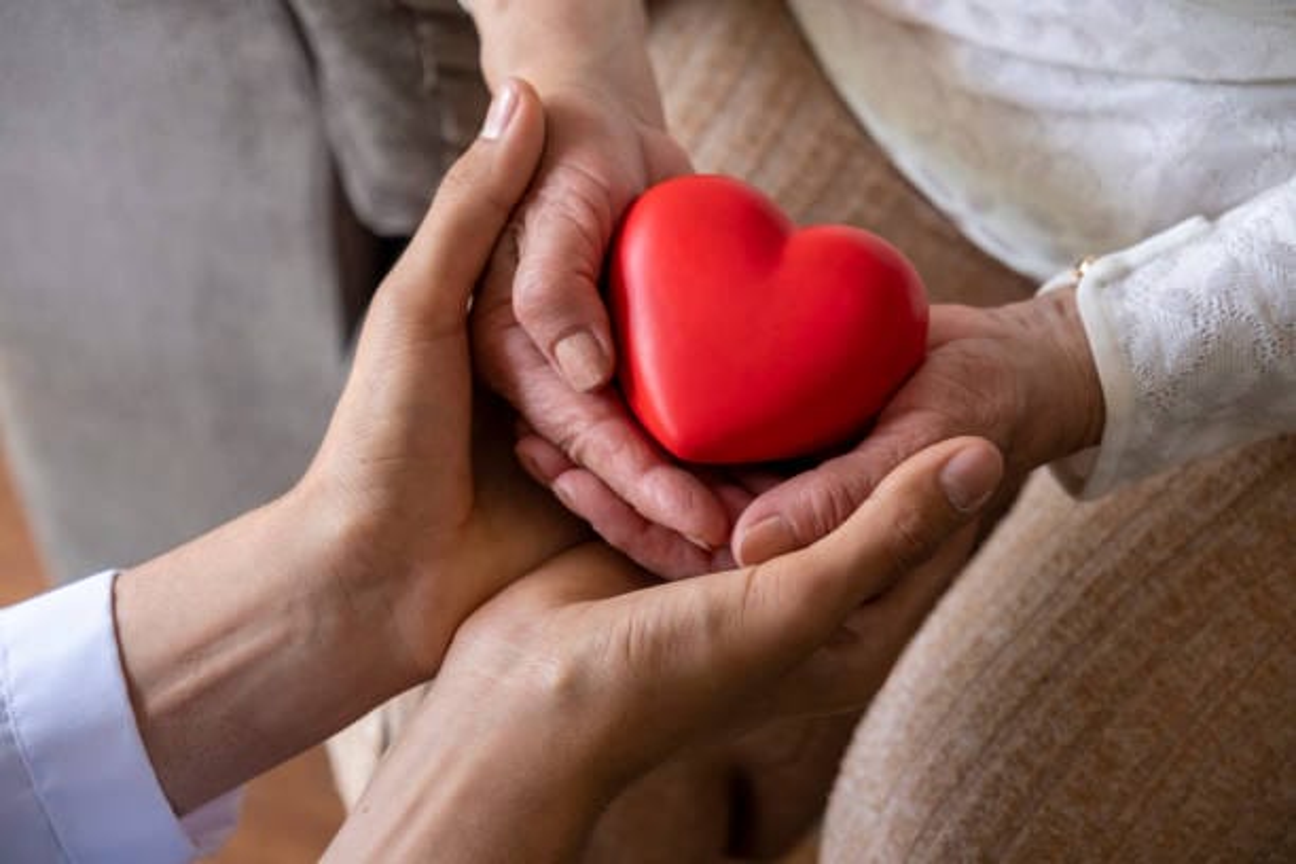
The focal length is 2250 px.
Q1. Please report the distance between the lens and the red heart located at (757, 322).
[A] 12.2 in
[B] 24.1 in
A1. B

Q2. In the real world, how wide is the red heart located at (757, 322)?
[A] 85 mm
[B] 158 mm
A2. A

